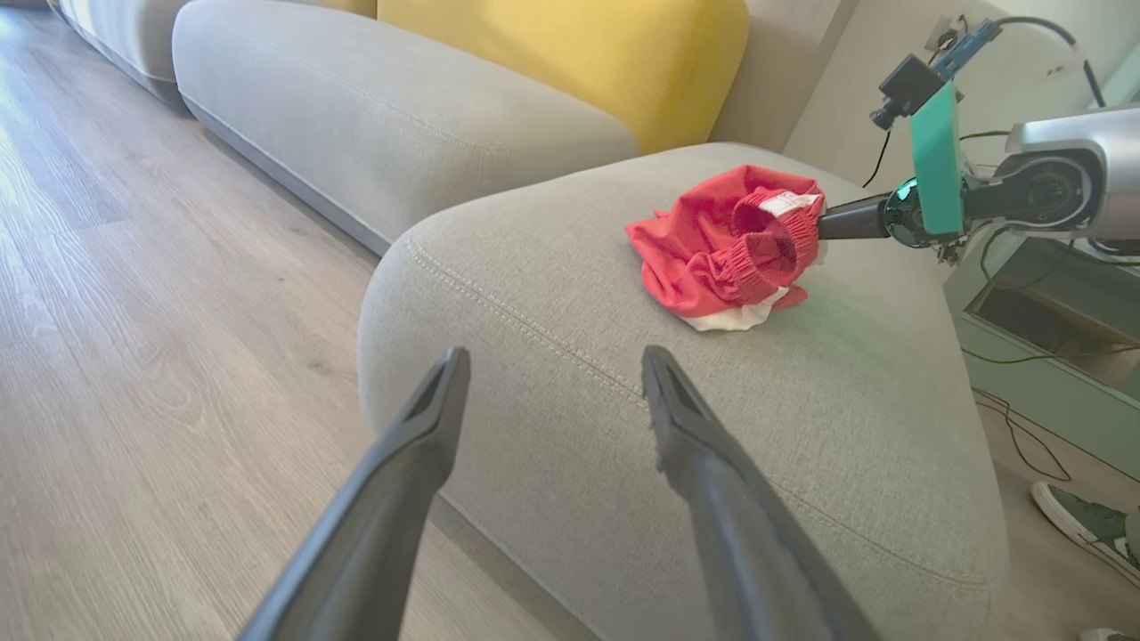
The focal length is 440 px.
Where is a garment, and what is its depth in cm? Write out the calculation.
Location: (726, 247)
Endpoints: (651, 294), (824, 204)
Span in the image = sqrt((824 - 651)^2 + (294 - 204)^2) = 195 px
True span ≈ 14.4 cm
Depth = focal length * true span / span in the image = 440 * 14.4 / 195 = 32.5 cm
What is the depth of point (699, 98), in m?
1.032
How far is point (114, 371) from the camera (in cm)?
55.8
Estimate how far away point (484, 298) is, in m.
0.341
